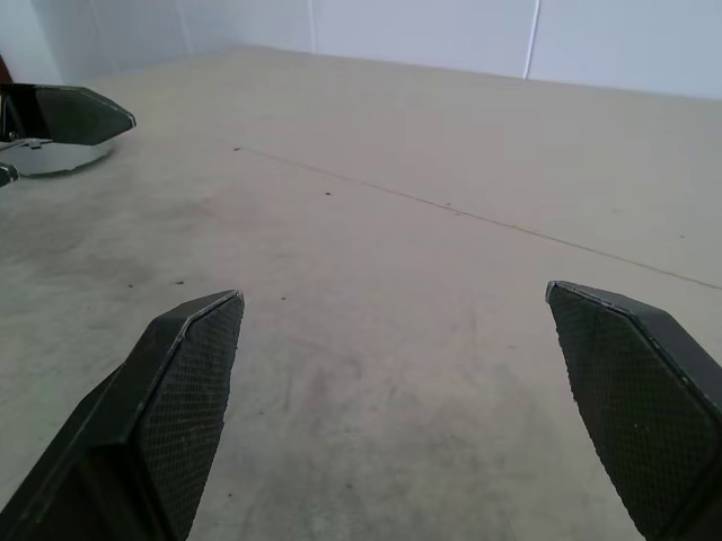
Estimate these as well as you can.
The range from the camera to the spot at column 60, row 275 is 0.26 metres.
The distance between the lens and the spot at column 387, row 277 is 0.24 metres.
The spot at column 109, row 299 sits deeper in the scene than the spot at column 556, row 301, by 0.14 metres.
